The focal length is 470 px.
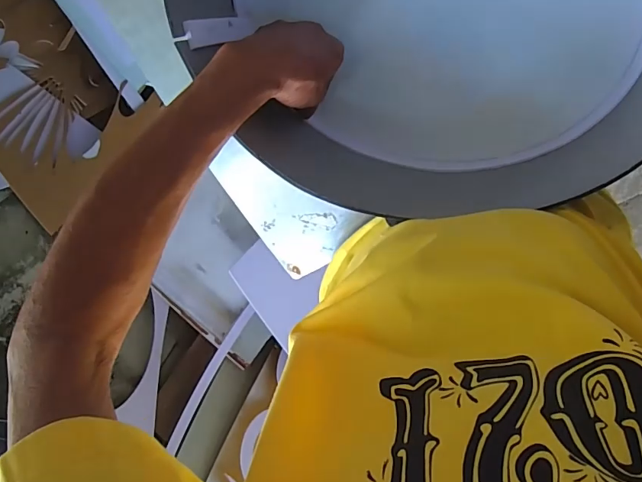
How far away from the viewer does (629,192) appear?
1155 mm

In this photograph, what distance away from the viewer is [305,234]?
0.565m

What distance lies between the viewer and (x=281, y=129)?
1.507ft

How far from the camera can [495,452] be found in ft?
0.598

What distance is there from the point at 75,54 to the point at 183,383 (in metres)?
1.054

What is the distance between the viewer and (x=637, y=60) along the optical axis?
1.244 feet

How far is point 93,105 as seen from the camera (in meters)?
1.240

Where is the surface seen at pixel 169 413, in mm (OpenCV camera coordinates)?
(-385, 399, 1051)

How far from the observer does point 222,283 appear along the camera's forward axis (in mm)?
1249

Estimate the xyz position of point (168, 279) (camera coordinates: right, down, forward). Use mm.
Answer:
(-425, 93, 1252)

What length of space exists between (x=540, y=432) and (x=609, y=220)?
0.851ft

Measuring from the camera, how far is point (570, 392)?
20.1 cm

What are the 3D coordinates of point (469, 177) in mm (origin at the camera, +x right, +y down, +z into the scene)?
(146, -66, 451)

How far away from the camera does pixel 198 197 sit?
1.272 meters
